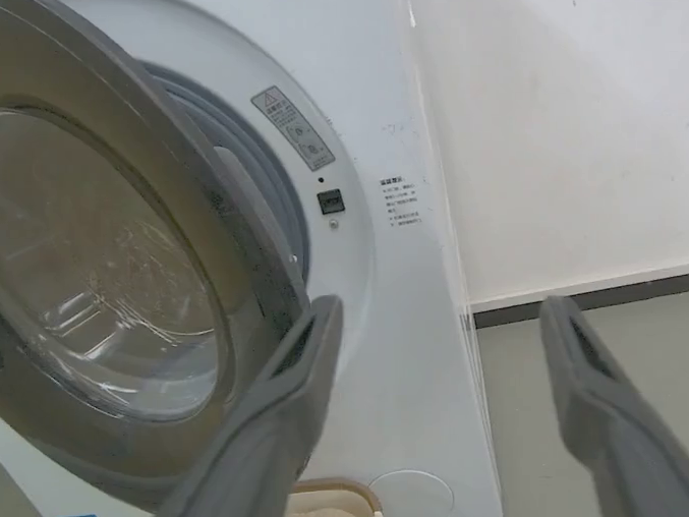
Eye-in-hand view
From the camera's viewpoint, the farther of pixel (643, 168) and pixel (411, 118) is pixel (643, 168).
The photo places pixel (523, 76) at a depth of 86.7cm.
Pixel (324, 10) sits 41.5cm from the camera.
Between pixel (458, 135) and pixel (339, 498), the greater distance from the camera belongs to pixel (458, 135).
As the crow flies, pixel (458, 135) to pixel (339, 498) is 65.7cm.
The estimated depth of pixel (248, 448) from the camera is 7.5cm.
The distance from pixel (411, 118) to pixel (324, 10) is 10.8cm.
